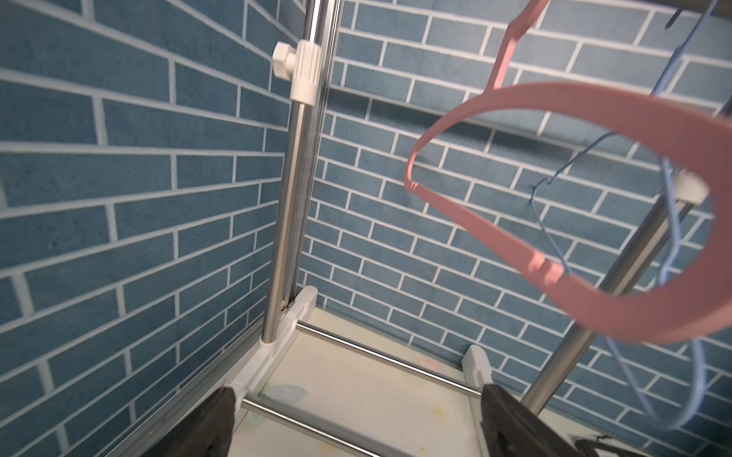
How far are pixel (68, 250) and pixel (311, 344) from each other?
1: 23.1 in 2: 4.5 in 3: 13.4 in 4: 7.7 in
3
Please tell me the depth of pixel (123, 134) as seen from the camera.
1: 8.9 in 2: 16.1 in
1
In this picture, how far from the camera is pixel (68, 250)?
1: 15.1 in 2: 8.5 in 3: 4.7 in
2
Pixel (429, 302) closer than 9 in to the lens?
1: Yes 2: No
2
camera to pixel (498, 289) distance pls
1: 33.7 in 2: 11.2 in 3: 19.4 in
3
